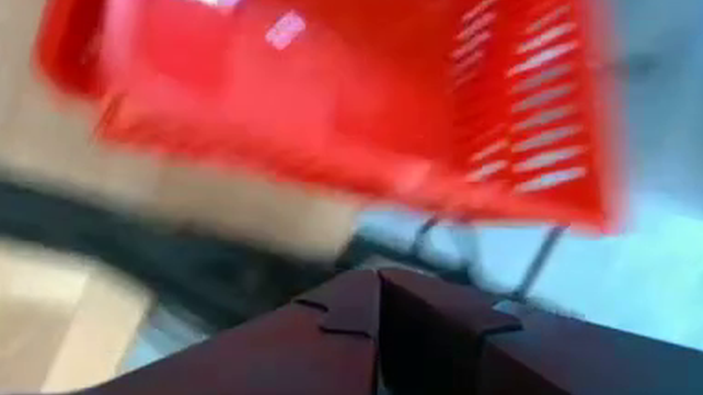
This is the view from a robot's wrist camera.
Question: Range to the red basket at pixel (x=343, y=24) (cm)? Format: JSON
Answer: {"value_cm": 23}

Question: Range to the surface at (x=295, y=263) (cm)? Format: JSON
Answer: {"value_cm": 26}

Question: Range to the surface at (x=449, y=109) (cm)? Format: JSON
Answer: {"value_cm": 24}

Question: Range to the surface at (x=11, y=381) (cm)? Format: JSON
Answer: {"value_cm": 38}

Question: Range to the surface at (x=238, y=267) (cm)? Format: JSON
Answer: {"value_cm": 24}

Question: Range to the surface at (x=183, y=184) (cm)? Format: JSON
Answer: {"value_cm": 22}

